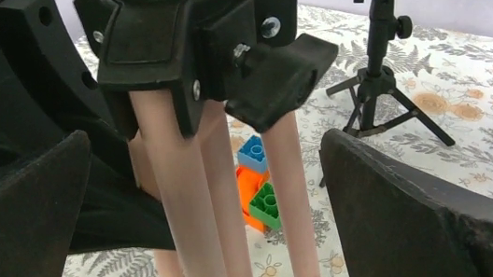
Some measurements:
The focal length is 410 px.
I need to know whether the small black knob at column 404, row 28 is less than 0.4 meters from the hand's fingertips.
yes
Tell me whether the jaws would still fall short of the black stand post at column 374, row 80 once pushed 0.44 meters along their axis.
no
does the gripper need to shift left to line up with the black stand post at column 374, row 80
no
